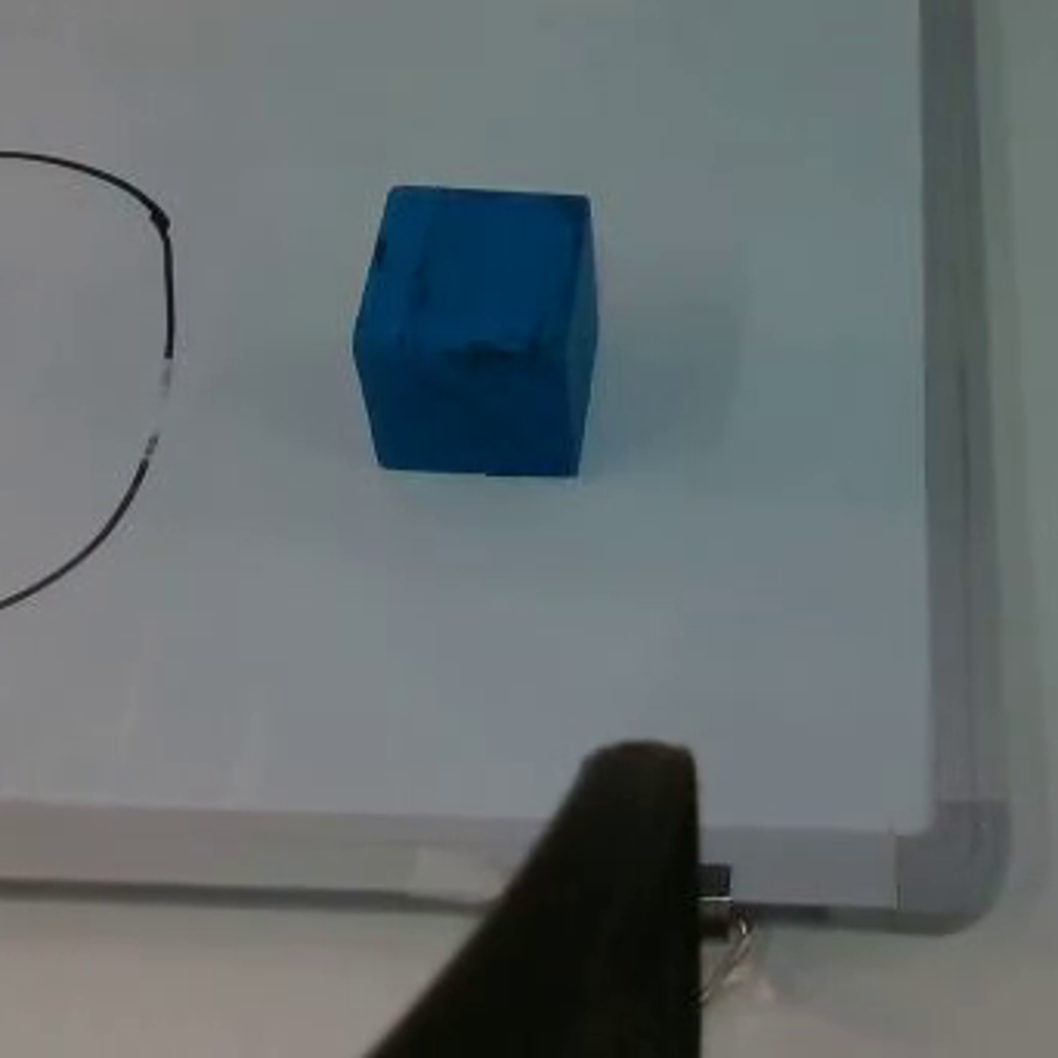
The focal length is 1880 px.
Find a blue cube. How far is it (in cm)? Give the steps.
Location: (481, 329)
Opposite edges: (467, 471), (484, 190)
Size in pixels = √((484 − 467)² + (471 − 190)²) = 282 px
Physical size ≈ 6.9 cm
Depth = focal length × physical size ÷ size in pixels = 1880 × 6.9 ÷ 282 = 46.0 cm
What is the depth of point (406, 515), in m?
0.458
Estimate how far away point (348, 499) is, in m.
0.461
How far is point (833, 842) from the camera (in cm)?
40.3
